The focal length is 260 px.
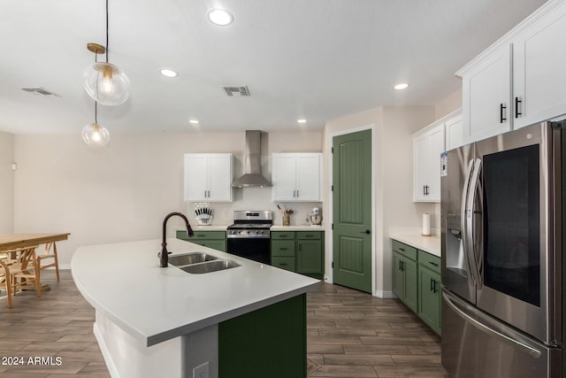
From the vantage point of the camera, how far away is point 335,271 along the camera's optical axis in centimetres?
411

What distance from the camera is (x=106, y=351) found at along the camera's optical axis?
221cm

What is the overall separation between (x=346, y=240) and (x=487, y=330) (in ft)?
8.18

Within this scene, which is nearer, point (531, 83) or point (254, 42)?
point (531, 83)

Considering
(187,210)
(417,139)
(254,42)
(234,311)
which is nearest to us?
(234,311)

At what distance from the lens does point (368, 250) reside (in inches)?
145

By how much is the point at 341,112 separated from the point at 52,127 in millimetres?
5154

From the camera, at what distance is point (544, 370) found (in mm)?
1194

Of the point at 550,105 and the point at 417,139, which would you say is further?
the point at 417,139

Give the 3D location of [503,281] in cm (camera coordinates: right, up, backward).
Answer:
(121, -50, -140)

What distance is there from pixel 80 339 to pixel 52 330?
473 mm

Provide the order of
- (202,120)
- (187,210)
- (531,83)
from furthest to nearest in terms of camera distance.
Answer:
(187,210)
(202,120)
(531,83)

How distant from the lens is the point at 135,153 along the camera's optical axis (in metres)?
5.18

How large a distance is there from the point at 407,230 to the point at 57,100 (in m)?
4.96

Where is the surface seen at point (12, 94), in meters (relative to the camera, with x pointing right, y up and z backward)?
(-3.30, 1.15, -3.12)

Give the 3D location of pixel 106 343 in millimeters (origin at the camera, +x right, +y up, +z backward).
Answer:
(-1545, -1355, -2242)

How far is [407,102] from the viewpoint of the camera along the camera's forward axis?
3393 millimetres

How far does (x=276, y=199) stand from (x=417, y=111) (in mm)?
2662

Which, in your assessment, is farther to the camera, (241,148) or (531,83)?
(241,148)

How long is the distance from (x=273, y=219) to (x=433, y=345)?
3.22 metres

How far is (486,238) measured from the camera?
149 centimetres

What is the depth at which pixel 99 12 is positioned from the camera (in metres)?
1.69

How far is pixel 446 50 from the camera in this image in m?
2.17
